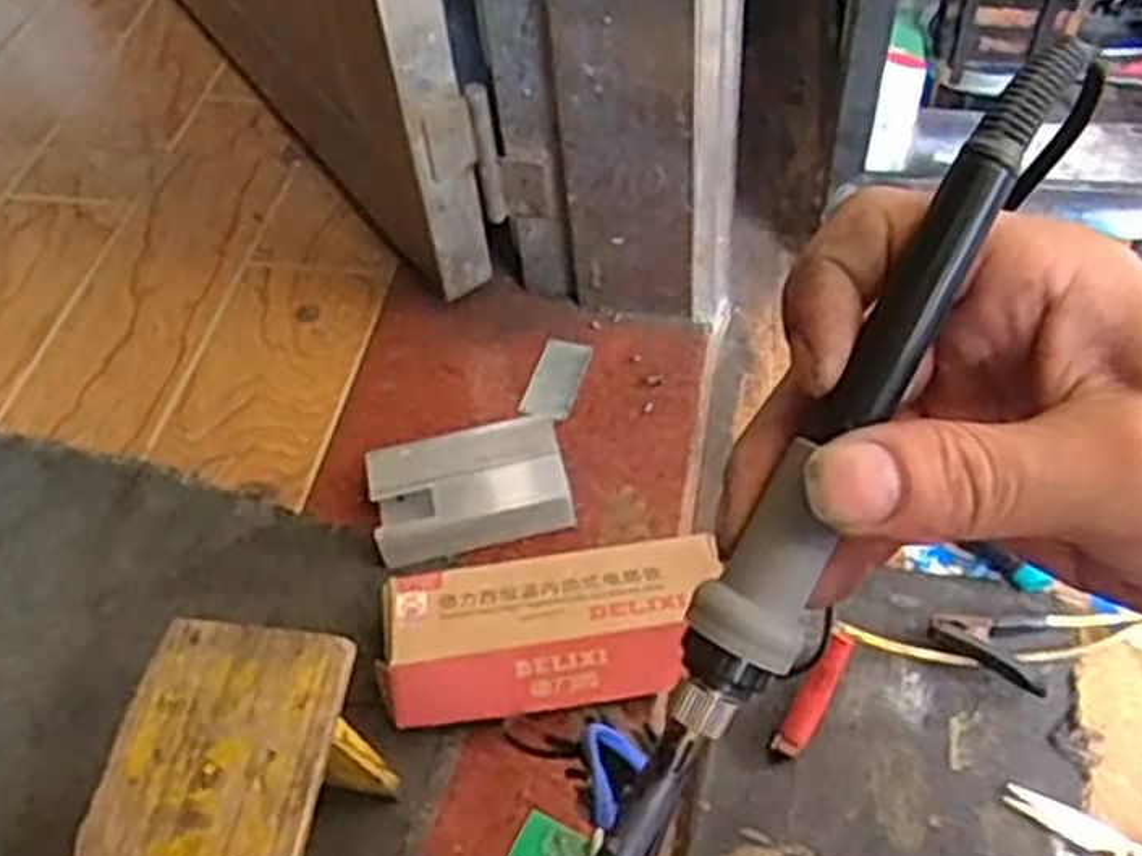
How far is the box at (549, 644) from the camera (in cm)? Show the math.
Endpoints: (382, 617), (716, 571)
Real size ~ 23.3 cm
Apparent size = sqrt((716 - 382)**2 + (617 - 571)**2) = 337 px
Focal length ~ 1120 px
Distance = focal length * real size / apparent size = 1120 * 23.3 / 337 = 77.4 cm
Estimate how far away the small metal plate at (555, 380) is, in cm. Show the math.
Endpoints: (572, 342), (538, 418)
Real size ~ 7.0 cm
Apparent size = sqrt((572 - 538)**2 + (418 - 342)**2) = 83 px
Distance = focal length * real size / apparent size = 1120 * 7.0 / 83 = 94.5 cm
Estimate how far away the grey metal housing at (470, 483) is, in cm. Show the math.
Endpoints: (374, 529), (569, 483)
Real size ~ 15.4 cm
Apparent size = sqrt((569 - 374)**2 + (529 - 483)**2) = 200 px
Distance = focal length * real size / apparent size = 1120 * 15.4 / 200 = 86.2 cm
